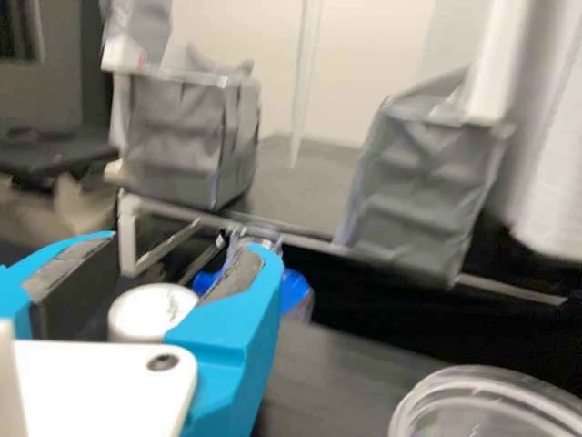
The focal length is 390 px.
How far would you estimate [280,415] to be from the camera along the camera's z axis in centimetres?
22.3

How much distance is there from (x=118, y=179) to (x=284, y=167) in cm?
22.7

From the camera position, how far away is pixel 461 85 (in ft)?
1.041

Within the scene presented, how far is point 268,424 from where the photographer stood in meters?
0.217

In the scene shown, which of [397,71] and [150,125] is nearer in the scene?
[150,125]

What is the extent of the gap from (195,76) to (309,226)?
0.519 feet

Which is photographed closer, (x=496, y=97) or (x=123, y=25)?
(x=496, y=97)

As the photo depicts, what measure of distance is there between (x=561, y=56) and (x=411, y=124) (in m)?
0.100

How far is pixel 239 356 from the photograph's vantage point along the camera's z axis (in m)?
0.070

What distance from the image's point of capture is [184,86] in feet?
1.075

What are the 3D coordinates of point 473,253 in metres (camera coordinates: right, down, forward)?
(0.150, 0.028, 0.328)

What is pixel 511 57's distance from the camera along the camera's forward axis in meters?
0.240

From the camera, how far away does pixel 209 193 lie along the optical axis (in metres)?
0.348

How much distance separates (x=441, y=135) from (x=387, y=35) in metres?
0.489

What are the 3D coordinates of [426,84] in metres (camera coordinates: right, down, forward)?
(0.106, -0.106, 0.314)

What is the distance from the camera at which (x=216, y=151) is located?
0.336 meters

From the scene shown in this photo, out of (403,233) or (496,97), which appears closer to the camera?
(496,97)

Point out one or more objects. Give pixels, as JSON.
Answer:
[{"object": "white cap", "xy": [149, 315]}]
